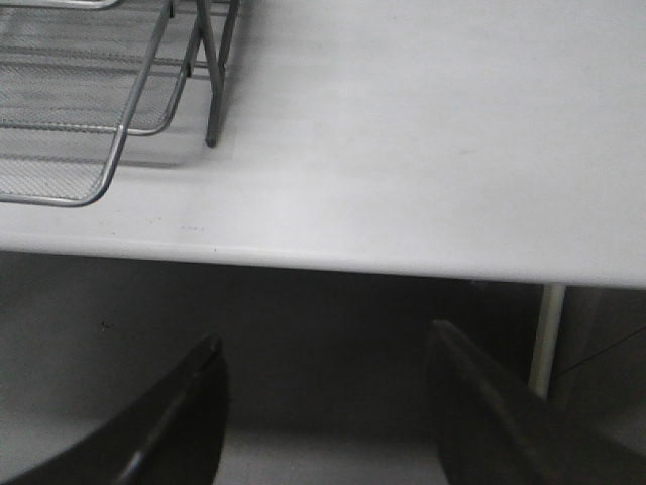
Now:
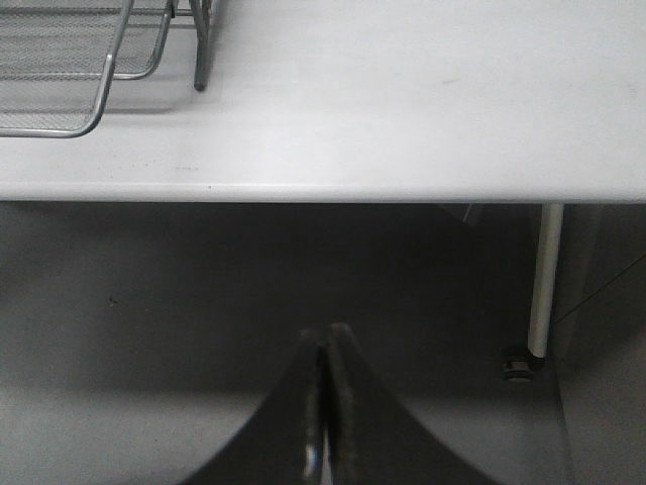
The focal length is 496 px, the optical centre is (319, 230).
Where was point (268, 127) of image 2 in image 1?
[279, 189]
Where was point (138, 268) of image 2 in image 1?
[134, 293]
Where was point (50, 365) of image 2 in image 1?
[37, 390]
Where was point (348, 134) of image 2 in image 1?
[361, 202]
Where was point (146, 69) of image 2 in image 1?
[158, 126]
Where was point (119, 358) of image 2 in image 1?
[108, 387]
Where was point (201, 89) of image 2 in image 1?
[212, 144]
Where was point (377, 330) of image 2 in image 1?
[373, 374]
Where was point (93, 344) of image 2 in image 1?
[82, 370]
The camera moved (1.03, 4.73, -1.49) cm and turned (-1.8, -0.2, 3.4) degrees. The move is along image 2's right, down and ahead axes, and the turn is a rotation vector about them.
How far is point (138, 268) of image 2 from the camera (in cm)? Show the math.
Match in image 1: (134, 293)
Lens distortion: small
With the camera's turn undone = (134, 293) rotated by (1.8, 0.2, -3.4) degrees = (140, 288)
Parallax in y = 288 − 268 = 20 px
Pixels from centre = 288 − 230 = 58 px
Depth = (focal length × move down − pixels from centre × move ahead) / parallax = (496 × 4.73 − 58 × (-1.49)) / 20 = (2346.08 − (-86.42)) / 20 = 2432.5 / 20 = 121.6 cm
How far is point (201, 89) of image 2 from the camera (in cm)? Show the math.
Match in image 1: (212, 144)
Lens distortion: small
With the camera's turn undone = (212, 144) rotated by (1.8, 0.2, -3.4) degrees = (208, 134)
Parallax in y = 134 − 89 = 45 px
Pixels from centre = 134 − 230 = -96 px
Depth = (focal length × move down − pixels from centre × move ahead) / parallax = (496 × 4.73 − (-96) × (-1.49)) / 45 = (2346.08 − 143.04) / 45 = 2203.04 / 45 = 49.0 cm
